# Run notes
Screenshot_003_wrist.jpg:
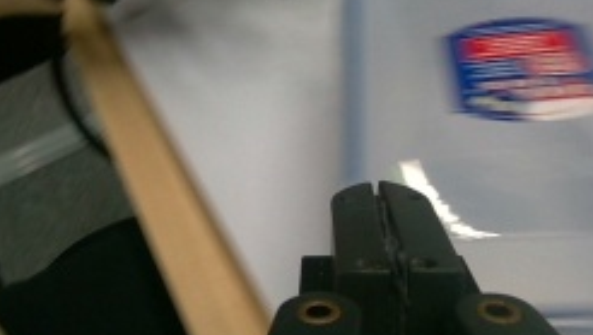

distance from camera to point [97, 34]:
383 millimeters
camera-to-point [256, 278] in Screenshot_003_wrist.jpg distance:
225 millimeters
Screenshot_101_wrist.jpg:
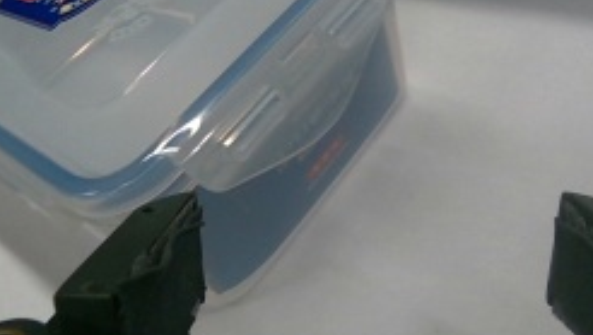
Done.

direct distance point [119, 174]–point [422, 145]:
107 millimeters
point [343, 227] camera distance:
177 millimeters
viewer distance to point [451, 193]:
172 millimeters
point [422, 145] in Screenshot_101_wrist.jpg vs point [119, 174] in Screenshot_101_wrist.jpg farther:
point [422, 145] in Screenshot_101_wrist.jpg
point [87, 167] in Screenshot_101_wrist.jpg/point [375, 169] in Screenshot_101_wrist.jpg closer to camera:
point [87, 167] in Screenshot_101_wrist.jpg
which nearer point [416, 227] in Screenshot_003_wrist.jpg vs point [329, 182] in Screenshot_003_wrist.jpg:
point [416, 227] in Screenshot_003_wrist.jpg
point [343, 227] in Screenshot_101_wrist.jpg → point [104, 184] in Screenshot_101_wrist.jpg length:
82 millimeters
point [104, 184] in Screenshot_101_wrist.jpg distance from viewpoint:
123 millimeters
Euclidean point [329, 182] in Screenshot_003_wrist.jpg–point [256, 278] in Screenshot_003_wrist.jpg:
60 millimeters
